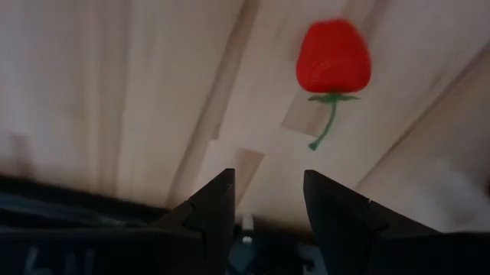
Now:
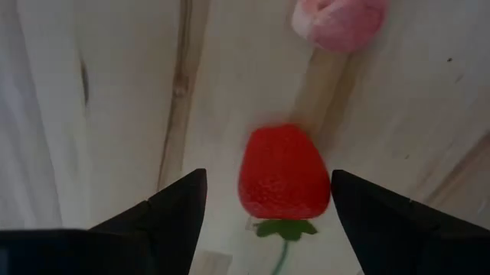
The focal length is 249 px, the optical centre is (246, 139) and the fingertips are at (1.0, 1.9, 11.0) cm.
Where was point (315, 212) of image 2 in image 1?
[359, 85]
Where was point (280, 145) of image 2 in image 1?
[331, 35]
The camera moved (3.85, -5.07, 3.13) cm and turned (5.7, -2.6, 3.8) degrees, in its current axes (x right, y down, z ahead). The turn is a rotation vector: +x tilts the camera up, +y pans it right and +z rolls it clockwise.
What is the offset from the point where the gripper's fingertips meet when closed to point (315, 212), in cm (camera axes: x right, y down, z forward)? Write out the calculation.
Same point in image 1: (359, 85)
Lens distortion: small
With the camera's turn undone = (359, 85) rotated by (-5.7, 2.6, -3.8) degrees = (368, 102)
Shift in y = 102 - 212 = -110 px
Pixels from centre = 102 - 139 = -37 px
Depth = (focal length * move down - pixels from centre * move ahead) / shift = (249 * (-5.07) - (-37) * 3.13) / (-110) = (-1262.43 - (-115.81)) / (-110) = -1146.62 / (-110) = 10.4 cm
Right of the camera = (x - centre x) * depth / focal length = (315 - 246) * 10.4 / 249 = 2.9 cm
Down from the camera = (y - centre y) * depth / focal length = (212 - 139) * 10.4 / 249 = 3.0 cm
Offset = (right, down, depth) - fingertips = (2.9, 3.0, 10.4) - (1.0, 1.9, 11.0) = (1.9, 1.1, -0.6) cm
Would closing now pinch that exact spot? yes
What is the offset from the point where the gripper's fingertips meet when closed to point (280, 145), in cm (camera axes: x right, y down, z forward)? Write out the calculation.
Same point in image 1: (331, 35)
Lens distortion: small
With the camera's turn undone = (331, 35) rotated by (-5.7, 2.6, -3.8) degrees = (334, 56)
Shift in y = 56 - 145 = -89 px
Pixels from centre = 56 - 139 = -83 px
Depth = (focal length * move down - pixels from centre * move ahead) / shift = (249 * (-5.07) - (-83) * 3.13) / (-89) = (-1262.43 - (-259.79)) / (-89) = -1002.64 / (-89) = 11.3 cm
Right of the camera = (x - centre x) * depth / focal length = (280 - 246) * 11.3 / 249 = 1.5 cm
Down from the camera = (y - centre y) * depth / focal length = (145 - 139) * 11.3 / 249 = 0.3 cm
Offset = (right, down, depth) - fingertips = (1.5, 0.3, 11.3) - (1.0, 1.9, 11.0) = (0.5, -1.6, 0.3) cm
Would closing now pinch that exact spot? maybe
